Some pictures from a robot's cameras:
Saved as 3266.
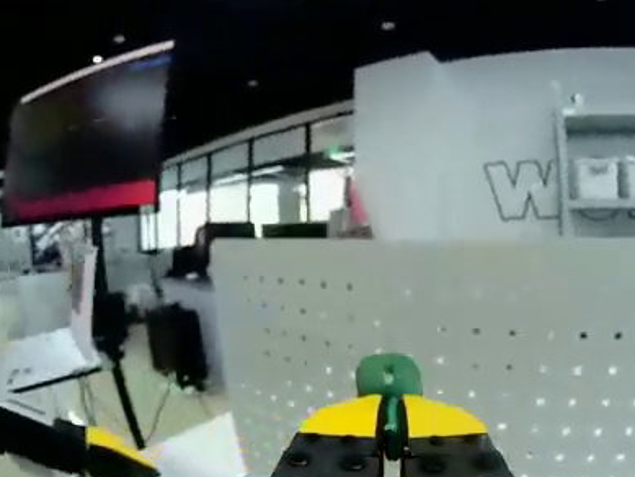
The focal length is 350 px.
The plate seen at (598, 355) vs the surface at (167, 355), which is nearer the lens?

The plate seen at (598, 355).

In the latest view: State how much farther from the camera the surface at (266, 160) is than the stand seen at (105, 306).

About 12.6 ft.

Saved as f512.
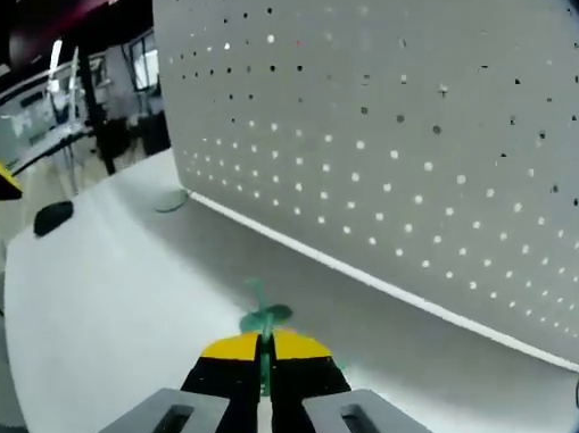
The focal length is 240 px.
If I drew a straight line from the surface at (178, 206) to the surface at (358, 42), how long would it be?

About 1.0 ft.

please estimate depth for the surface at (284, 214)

About 0.8 ft.

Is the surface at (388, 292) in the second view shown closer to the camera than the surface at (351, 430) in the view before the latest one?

No.

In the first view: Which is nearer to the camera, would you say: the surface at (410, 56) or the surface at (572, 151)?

The surface at (572, 151).

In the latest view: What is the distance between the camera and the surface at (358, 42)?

About 0.4 ft.

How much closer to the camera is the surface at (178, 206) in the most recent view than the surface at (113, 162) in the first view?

0.9 ft.

